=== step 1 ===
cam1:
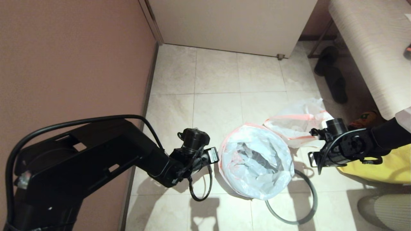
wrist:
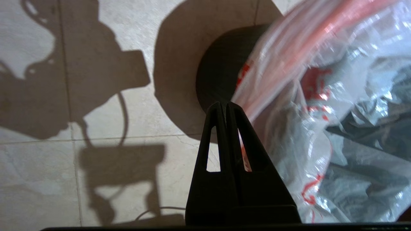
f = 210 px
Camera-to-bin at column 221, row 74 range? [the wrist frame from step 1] 302 mm
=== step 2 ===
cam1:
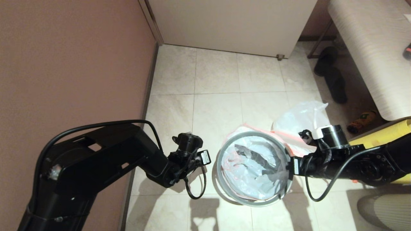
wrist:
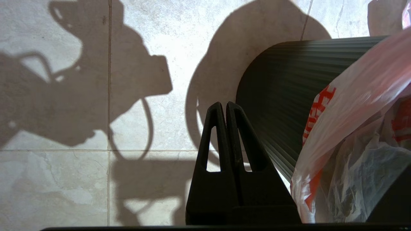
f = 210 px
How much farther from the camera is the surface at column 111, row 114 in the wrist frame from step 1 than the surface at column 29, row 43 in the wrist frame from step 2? 90 mm
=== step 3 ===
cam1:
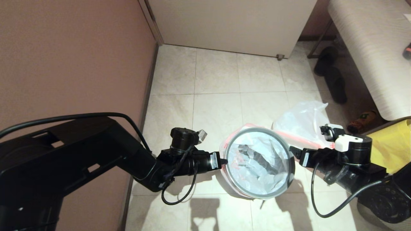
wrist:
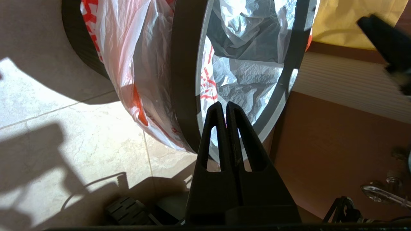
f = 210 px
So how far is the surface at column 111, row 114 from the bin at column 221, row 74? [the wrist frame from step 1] 200 mm
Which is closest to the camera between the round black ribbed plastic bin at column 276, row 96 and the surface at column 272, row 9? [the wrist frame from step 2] The round black ribbed plastic bin at column 276, row 96
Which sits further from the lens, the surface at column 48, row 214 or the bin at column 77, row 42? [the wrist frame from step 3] The surface at column 48, row 214
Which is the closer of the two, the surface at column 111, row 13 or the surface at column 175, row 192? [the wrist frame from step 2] The surface at column 111, row 13
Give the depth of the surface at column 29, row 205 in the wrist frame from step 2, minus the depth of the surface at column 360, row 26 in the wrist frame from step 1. 223 mm
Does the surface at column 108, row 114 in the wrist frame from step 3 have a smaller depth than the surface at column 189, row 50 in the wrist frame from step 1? No
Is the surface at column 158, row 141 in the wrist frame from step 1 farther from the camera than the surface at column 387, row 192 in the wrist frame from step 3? No
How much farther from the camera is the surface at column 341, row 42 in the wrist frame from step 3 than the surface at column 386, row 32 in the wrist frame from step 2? 228 mm
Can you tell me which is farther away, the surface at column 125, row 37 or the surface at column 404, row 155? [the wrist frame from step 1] The surface at column 125, row 37
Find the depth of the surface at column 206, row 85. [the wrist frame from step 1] 345 mm
